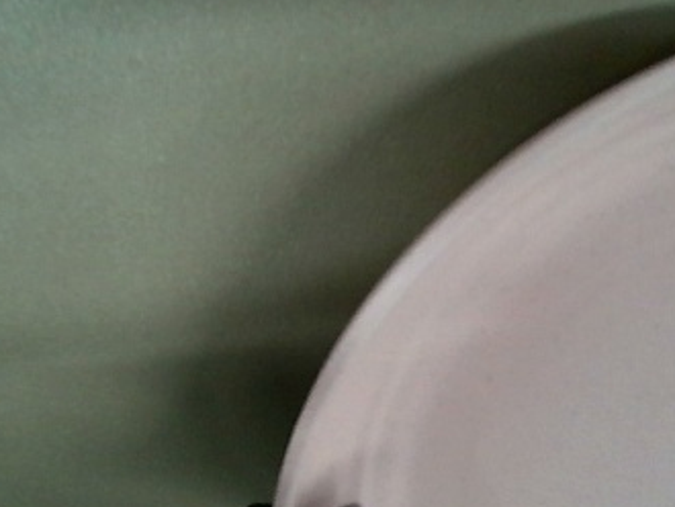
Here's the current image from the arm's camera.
Q: What's the z-distance of pixel column 491, row 254 from the camera?
A: 13.2 cm
Q: Is pixel column 248, row 62 farther from the camera than pixel column 70, row 497, or is it the other way around?
A: pixel column 70, row 497
Q: Along the viewing direction, how far away is pixel column 88, row 45?
A: 12.5 cm
